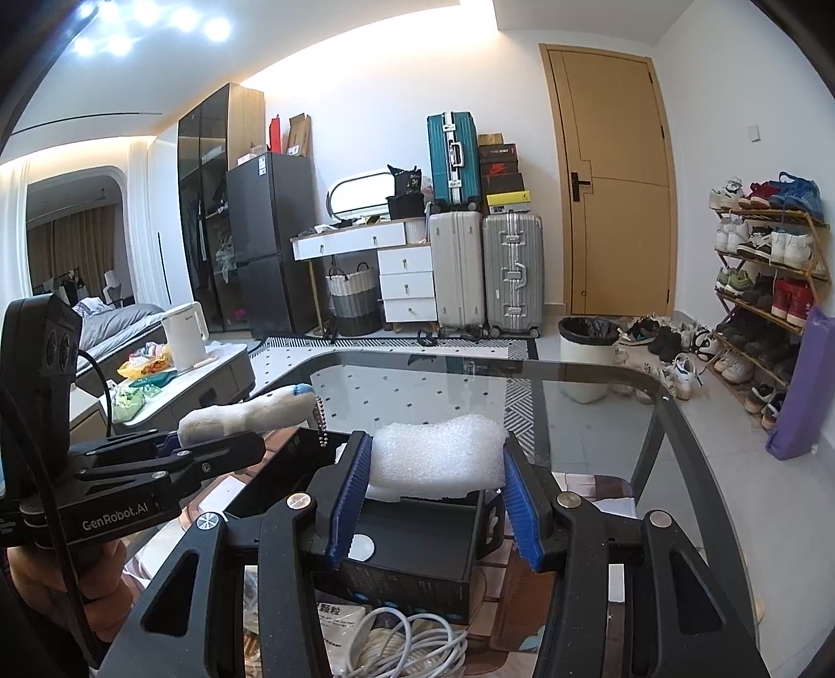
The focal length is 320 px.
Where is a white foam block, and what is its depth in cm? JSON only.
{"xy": [453, 457], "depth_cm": 10.3}
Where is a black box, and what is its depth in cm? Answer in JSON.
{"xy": [505, 182], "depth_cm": 165.2}
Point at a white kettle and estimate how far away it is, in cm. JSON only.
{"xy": [187, 333], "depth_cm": 90.2}
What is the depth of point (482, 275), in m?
1.828
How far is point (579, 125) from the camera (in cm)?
161.6
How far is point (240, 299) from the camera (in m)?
2.334
